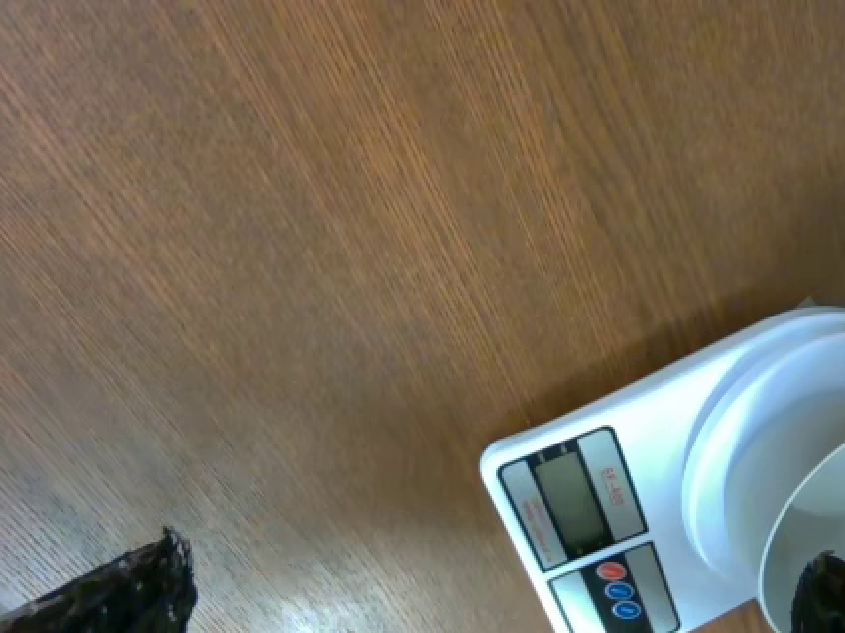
the blue TARE button located at <625, 608> depth estimate - 335 mm.
left or right from the fingertips to the blue TARE button located at <625, 608> - Right.
fingertip plane to the scale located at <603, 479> - 173 mm.
